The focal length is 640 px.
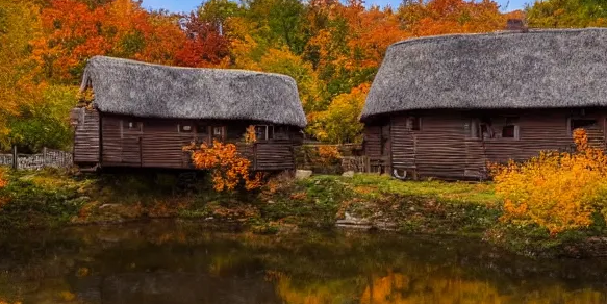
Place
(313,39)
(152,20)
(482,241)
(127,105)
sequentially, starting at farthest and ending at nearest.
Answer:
(152,20)
(313,39)
(127,105)
(482,241)

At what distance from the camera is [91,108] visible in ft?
89.9

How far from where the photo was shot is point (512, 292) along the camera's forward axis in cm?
1505

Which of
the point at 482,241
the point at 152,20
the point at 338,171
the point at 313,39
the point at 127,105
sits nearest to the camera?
the point at 482,241

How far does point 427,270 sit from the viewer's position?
17.7 metres

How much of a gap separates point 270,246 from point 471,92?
37.6ft

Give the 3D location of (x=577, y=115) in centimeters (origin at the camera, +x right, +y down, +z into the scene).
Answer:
(1144, -156, 2563)

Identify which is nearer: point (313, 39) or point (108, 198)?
point (108, 198)

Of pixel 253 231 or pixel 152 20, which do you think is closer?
pixel 253 231

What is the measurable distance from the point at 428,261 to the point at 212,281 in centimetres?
634

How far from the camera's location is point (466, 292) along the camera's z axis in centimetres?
1527

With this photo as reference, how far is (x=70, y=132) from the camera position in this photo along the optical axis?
36341 millimetres

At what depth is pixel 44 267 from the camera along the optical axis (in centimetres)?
1882

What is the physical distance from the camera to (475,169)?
2768cm

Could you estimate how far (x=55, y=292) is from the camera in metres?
16.1

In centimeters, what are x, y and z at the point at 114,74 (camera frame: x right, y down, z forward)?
(-785, -321, 2780)

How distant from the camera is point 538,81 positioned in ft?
85.4

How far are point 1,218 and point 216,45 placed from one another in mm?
27078

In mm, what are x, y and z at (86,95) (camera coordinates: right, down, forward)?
(-8914, -2322, 27663)

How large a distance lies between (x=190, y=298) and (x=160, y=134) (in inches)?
556

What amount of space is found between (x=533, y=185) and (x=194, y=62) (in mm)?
31800

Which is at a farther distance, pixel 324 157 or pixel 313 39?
pixel 313 39

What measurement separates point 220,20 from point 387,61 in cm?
2585
